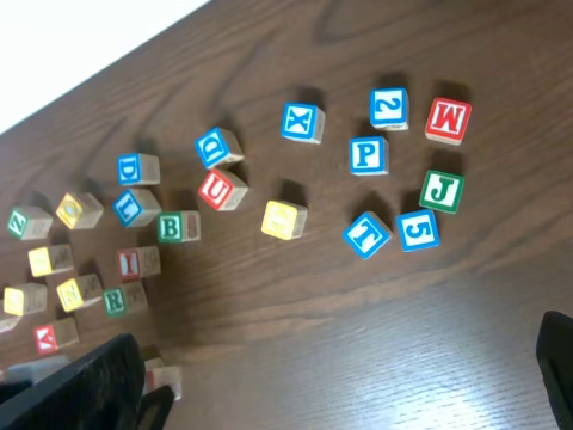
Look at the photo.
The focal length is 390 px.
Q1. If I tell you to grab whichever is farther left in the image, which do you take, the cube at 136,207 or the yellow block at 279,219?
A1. the cube

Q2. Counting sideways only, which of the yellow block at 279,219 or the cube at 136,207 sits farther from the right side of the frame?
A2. the cube

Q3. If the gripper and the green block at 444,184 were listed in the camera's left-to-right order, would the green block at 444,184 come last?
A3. yes

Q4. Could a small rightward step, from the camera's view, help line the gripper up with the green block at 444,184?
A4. yes

